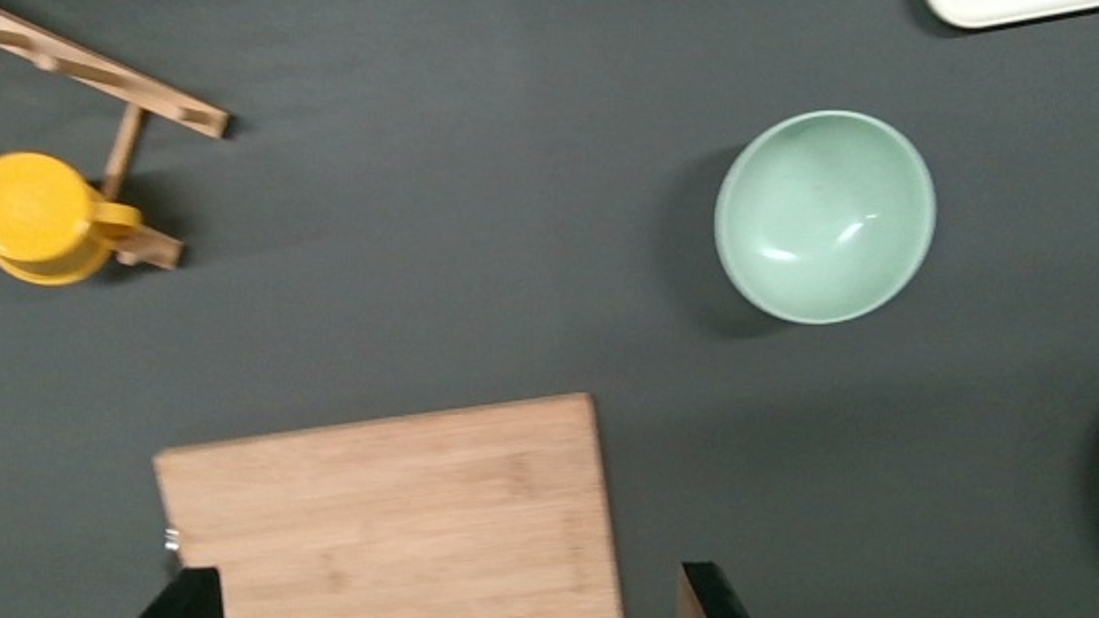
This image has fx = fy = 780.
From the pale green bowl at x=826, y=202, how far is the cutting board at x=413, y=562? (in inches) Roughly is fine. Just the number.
16

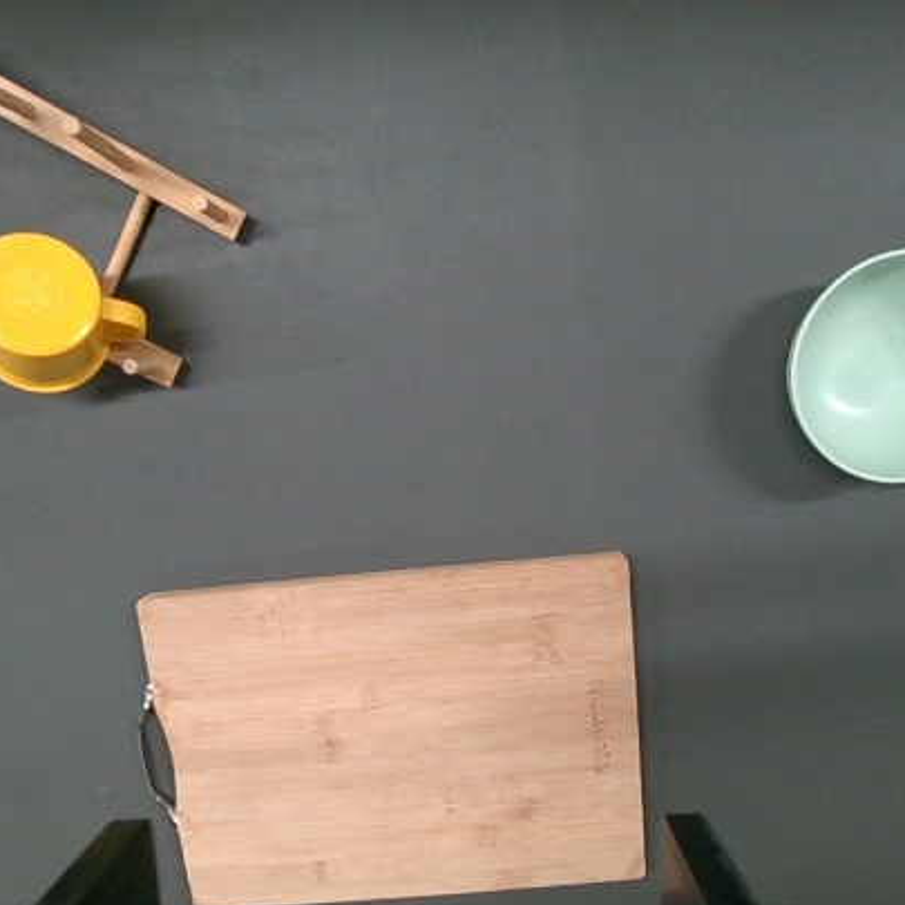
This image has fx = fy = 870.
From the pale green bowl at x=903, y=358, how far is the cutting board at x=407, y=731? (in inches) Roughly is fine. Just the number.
16

